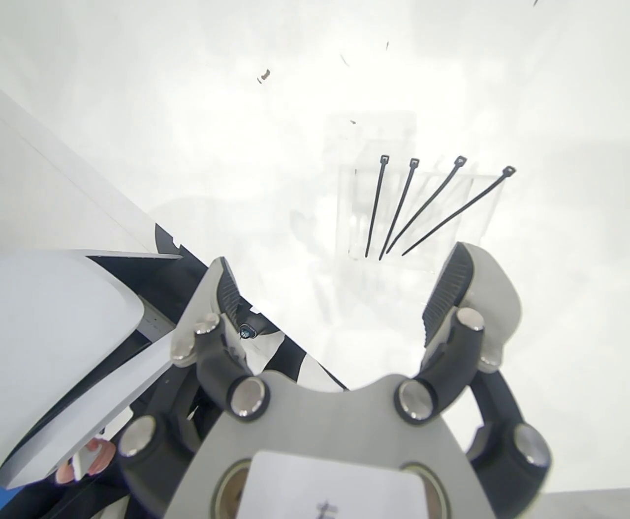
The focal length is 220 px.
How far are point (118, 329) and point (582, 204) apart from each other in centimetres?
44.6

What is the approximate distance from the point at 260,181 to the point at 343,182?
0.079 metres

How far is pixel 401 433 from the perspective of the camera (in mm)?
51

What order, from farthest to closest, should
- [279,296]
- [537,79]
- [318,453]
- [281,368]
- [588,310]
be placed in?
[281,368], [279,296], [588,310], [537,79], [318,453]

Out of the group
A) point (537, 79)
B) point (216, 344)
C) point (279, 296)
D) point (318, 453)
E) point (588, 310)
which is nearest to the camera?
point (318, 453)

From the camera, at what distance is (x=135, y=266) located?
47.2 cm

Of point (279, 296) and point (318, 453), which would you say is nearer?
point (318, 453)

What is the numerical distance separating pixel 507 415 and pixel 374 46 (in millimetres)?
196

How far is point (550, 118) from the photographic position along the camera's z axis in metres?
0.133

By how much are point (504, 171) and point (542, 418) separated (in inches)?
10.40

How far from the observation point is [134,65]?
7.49 inches

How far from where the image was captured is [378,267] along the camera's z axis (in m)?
0.203

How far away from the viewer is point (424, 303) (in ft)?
0.673

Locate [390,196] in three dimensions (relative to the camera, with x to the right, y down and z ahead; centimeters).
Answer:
(4.6, -3.8, 17.6)

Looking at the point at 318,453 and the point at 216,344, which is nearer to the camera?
the point at 318,453

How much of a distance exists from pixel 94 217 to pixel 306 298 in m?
1.833

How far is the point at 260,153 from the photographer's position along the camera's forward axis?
0.191 metres

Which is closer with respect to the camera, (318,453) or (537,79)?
(318,453)

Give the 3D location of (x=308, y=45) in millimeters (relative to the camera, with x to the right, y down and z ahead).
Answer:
(-18, -137, 152)

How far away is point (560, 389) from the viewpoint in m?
0.201

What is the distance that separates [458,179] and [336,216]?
0.098 metres

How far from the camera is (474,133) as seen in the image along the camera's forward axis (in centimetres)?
14.6

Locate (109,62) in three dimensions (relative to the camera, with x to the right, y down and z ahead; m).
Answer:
(-0.201, -0.161, 0.195)
